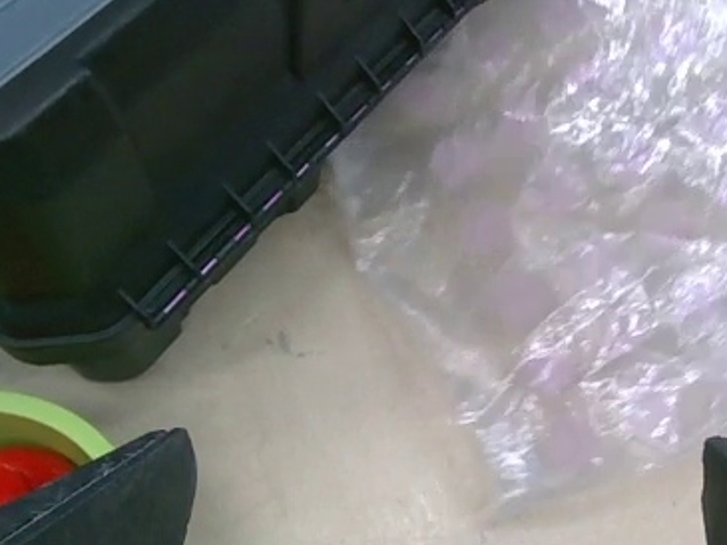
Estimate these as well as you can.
Q: Of the surface at x=345, y=108 and the surface at x=696, y=319, is the latter farther from the camera? Reply YES or NO.
A: YES.
Q: Note to self: check how much farther the surface at x=652, y=92 is from the camera than the surface at x=544, y=345. In centimetres, please. Roughly is fine. Tell me briefly.
A: The gap is 7 cm.
Q: Compute the depth of the surface at x=592, y=251 in camera coordinates. In centimetres, please. Roughly is fine. Tell me briefly.
A: It's 47 cm away.
Q: depth from camera for the surface at x=692, y=178
In centimetres, please. Roughly is fine. Tell me briefly.
A: It's about 50 cm away.
